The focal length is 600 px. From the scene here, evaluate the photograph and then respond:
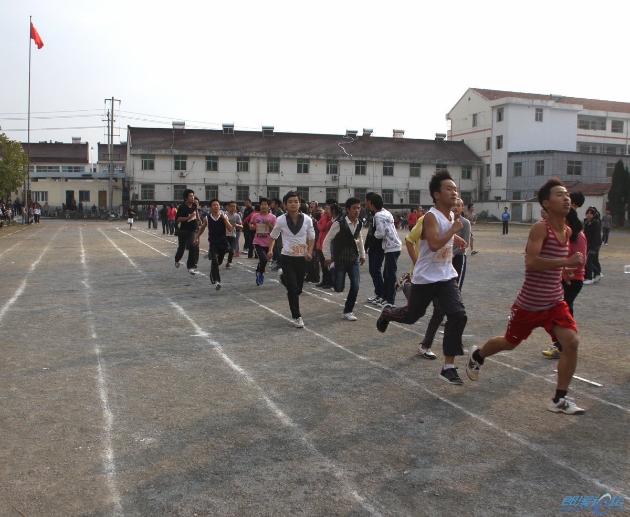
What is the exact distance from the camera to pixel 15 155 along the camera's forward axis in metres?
38.7

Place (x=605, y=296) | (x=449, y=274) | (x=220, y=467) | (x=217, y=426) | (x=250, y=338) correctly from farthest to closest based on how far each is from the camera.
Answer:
(x=605, y=296)
(x=250, y=338)
(x=449, y=274)
(x=217, y=426)
(x=220, y=467)

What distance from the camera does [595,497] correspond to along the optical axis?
336 cm

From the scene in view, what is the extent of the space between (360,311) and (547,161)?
51.4 meters

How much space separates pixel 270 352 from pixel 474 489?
3548 mm

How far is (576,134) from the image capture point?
64.6 m

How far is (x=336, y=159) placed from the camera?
60.2 meters

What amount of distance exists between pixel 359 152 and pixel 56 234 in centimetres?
3699

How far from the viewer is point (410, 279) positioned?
6164 millimetres

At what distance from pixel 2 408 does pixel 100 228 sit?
36.5 m

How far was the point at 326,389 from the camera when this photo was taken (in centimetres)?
530

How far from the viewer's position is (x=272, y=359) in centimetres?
636

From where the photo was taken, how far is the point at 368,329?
7.98 m

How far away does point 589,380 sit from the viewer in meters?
5.67

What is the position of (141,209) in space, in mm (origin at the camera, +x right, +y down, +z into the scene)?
(-16520, -4623, 56750)

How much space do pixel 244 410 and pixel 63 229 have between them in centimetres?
3645

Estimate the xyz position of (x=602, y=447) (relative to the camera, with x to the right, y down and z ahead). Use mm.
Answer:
(1961, 1285, 4059)

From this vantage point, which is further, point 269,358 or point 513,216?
point 513,216

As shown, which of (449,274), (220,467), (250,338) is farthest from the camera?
(250,338)

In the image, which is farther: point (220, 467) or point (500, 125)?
point (500, 125)

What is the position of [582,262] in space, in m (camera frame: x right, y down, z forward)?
(2.05, 0.03, 4.57)

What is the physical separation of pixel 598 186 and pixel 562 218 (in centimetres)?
5063

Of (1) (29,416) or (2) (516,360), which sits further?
(2) (516,360)
